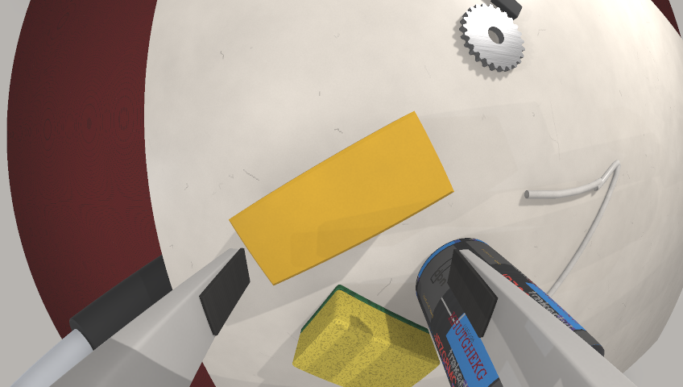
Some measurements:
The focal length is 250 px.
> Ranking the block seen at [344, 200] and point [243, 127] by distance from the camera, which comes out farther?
point [243, 127]
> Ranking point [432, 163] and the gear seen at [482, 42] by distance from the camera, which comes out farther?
gear seen at [482, 42]
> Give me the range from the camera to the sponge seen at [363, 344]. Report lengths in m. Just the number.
0.132
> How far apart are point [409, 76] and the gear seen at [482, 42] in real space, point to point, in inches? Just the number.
2.3
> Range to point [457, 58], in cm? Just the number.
13.5
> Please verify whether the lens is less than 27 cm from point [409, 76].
yes
